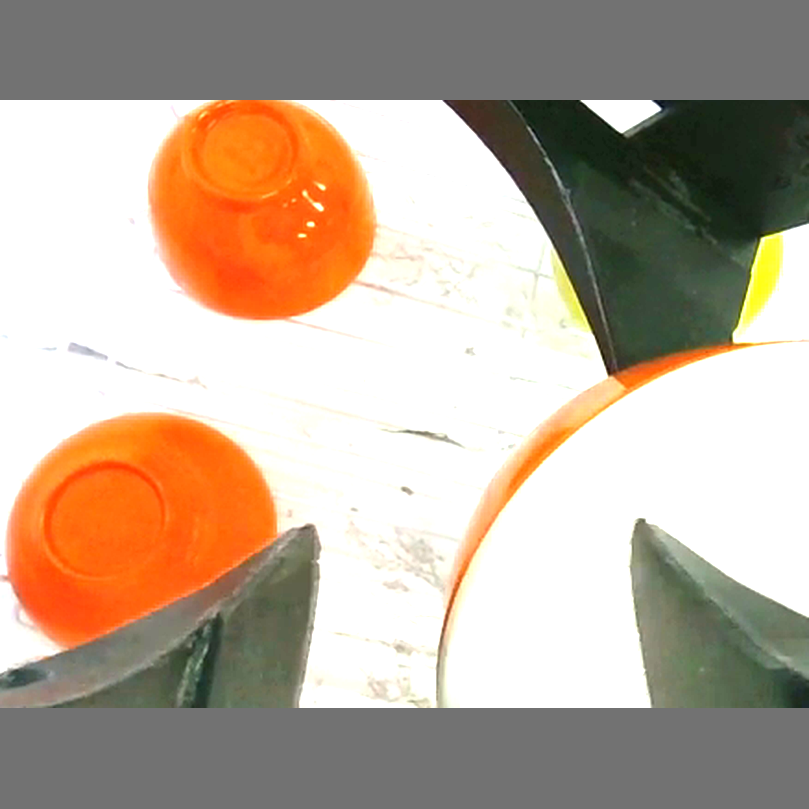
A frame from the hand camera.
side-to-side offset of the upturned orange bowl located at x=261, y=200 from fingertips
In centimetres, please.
Left: 9 cm.
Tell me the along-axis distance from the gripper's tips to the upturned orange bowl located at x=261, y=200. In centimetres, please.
Approx. 20 cm.
